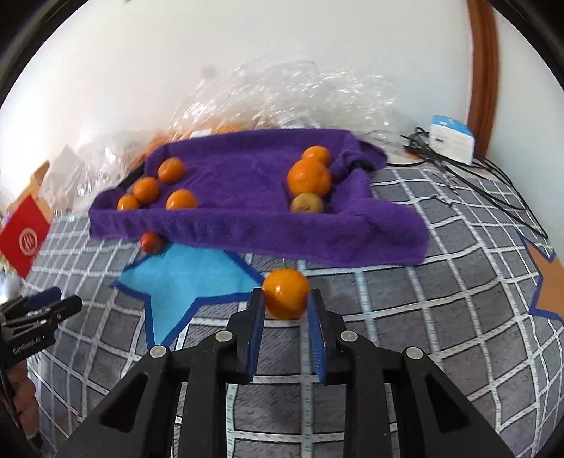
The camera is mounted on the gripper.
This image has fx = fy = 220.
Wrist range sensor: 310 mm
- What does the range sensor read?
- The wrist range sensor reads 310 mm.
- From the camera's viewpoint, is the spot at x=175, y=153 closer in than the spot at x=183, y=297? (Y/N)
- N.
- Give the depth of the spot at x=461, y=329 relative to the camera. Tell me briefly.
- Approximately 10.3 cm.
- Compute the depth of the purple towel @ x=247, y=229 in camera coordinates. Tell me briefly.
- About 16.1 cm from the camera.
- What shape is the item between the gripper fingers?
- It is round, like a ball.
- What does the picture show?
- A black gripper is at an orange fruit above a gray patterned cloth, with more round fruits on and around a purple cloth behind it.
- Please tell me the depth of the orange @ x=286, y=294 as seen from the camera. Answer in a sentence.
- Its depth is about 11.0 cm.
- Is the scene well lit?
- Yes, the scene is brightly lit and easy to see.
